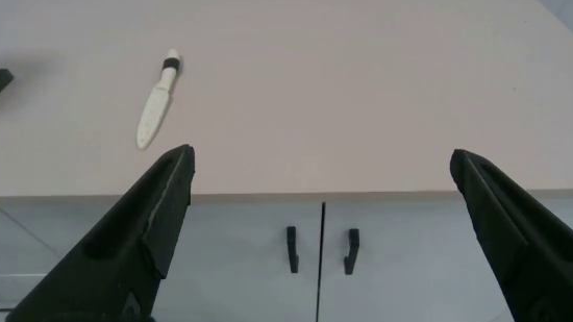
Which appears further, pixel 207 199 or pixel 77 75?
pixel 77 75

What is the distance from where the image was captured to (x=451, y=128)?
445mm

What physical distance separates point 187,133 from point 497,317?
761mm

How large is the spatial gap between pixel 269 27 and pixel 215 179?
0.36m

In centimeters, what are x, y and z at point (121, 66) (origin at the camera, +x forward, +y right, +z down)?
(55.8, -26.6, -15.3)

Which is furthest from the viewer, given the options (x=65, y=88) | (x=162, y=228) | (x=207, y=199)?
(x=65, y=88)

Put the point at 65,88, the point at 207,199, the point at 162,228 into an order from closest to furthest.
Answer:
1. the point at 162,228
2. the point at 207,199
3. the point at 65,88

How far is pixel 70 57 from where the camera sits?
578mm

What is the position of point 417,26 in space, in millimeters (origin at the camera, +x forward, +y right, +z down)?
(628, 245, -252)

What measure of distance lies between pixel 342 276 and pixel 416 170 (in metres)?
0.27

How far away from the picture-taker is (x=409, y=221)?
1.472 feet

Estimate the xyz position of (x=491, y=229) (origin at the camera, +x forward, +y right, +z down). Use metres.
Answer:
(0.097, 0.060, 0.020)

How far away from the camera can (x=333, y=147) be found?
43.4cm

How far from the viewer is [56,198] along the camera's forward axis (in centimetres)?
39.7

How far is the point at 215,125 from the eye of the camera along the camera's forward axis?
463 mm

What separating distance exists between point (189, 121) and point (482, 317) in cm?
74.1

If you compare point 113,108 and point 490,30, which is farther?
point 490,30

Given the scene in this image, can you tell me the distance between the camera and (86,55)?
22.81 inches

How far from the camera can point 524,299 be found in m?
0.08

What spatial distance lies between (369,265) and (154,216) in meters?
0.51

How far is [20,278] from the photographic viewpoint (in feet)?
2.07

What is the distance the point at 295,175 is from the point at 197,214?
0.14m

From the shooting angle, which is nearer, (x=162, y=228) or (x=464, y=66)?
(x=162, y=228)
